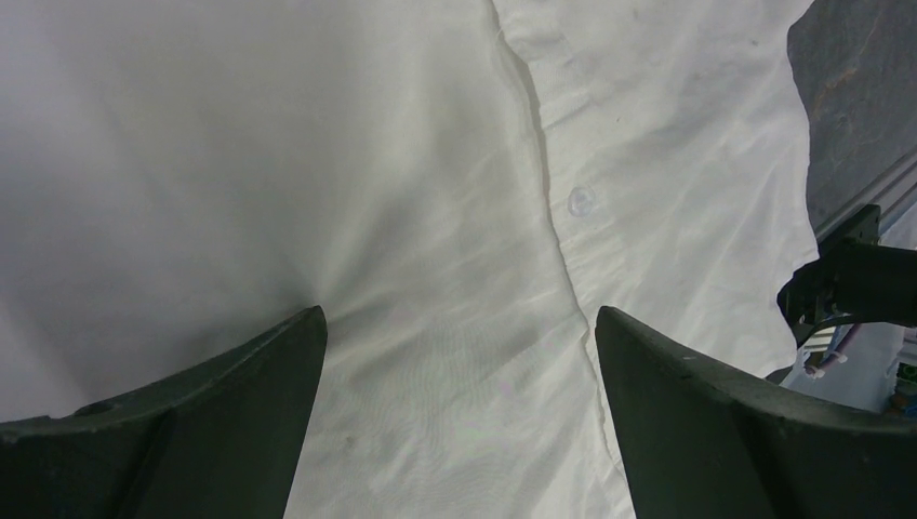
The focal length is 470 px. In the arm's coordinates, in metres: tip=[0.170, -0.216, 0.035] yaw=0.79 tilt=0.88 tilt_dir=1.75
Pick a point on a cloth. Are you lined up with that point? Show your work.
Cloth: at (463, 170)
Where the gripper would land if lowered straight down: (425, 303)
Error right in the image ≈ 0.013 m
Error up in the image ≈ 0.047 m
Image right, in the arm's axes = (cos(yaw), sin(yaw)) = (cos(0.79), sin(0.79)) = (0.704, 0.710)
Image up, in the arm's axes = (-sin(yaw), cos(yaw)) = (-0.710, 0.704)
Move = error right × image right + error up × image up = 0.013 × (0.704, 0.710) + 0.047 × (-0.710, 0.704) = (-0.024, 0.042) m
New position = tip + move = (0.170, -0.216) + (-0.024, 0.042) = (0.146, -0.174) m
Length of the move = √((-0.024)² + 0.042²) = 0.048 m
Lined up (within 0.02 m)? 0.048 ≥ 0.02, so no
